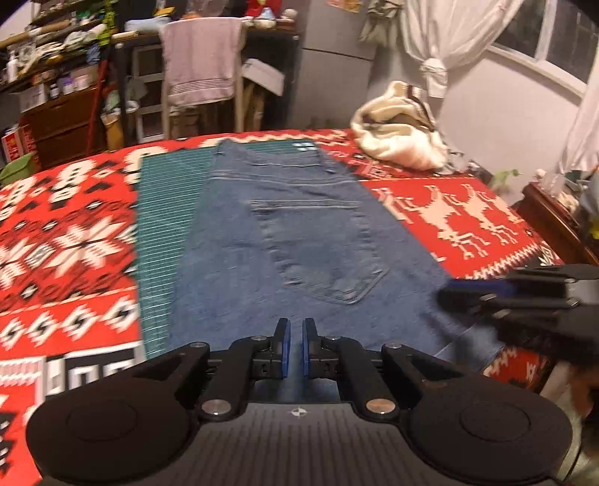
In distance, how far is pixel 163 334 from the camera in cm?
18.5

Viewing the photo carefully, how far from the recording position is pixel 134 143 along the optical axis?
4.401ft

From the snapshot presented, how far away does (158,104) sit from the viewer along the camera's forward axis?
1362 millimetres

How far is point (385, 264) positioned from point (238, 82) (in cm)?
106.4

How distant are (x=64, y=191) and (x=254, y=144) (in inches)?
12.47

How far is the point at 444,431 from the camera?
0.05 m

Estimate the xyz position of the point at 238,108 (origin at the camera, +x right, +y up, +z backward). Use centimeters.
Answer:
(-26.3, 65.1, -104.6)

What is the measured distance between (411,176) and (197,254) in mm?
379

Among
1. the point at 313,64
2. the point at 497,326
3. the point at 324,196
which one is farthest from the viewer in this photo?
the point at 313,64

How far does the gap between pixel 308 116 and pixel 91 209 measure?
1509 mm

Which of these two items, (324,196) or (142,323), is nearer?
(142,323)

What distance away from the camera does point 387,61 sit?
134.8 cm

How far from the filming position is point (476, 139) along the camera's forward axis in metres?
1.06

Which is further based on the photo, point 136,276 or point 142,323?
point 136,276

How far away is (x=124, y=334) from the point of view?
0.18m

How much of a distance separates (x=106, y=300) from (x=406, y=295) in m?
0.26

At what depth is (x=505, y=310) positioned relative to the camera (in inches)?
5.38

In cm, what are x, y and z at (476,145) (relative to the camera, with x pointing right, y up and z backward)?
(86.5, 56.4, -108.2)

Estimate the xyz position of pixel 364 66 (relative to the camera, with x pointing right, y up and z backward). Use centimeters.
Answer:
(40.1, 119.5, -137.9)

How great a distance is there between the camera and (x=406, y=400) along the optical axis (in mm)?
70

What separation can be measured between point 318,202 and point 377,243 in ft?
0.24

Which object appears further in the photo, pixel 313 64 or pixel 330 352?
pixel 313 64

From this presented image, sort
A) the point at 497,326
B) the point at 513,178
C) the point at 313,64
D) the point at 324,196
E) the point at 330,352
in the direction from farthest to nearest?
1. the point at 313,64
2. the point at 513,178
3. the point at 324,196
4. the point at 497,326
5. the point at 330,352
